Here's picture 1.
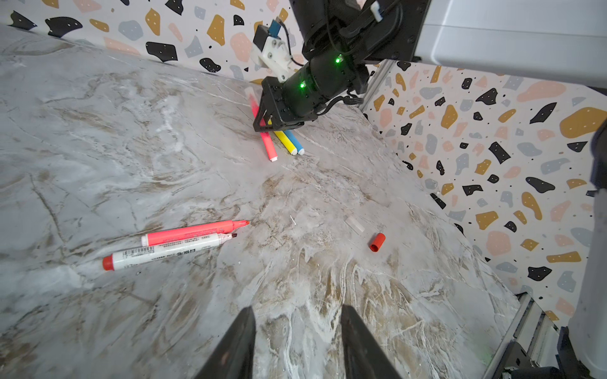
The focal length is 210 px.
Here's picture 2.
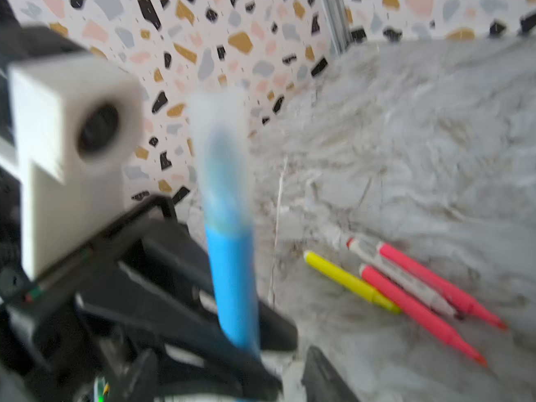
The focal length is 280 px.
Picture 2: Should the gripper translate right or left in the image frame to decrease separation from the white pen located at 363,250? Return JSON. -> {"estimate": "right"}
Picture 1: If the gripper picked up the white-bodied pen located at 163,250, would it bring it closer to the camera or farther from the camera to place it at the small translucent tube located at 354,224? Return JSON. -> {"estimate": "farther"}
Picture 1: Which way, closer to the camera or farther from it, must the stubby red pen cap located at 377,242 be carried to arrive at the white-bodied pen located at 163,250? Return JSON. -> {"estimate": "closer"}
